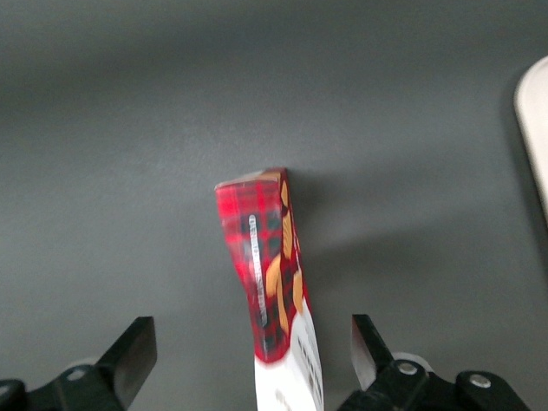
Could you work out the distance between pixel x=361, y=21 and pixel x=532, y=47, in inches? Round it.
6
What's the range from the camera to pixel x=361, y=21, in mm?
292
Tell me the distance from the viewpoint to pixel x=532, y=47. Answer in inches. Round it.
11
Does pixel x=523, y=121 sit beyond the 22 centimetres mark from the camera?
Yep.
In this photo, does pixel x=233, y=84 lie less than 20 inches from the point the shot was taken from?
Yep.
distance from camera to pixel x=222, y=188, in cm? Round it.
21
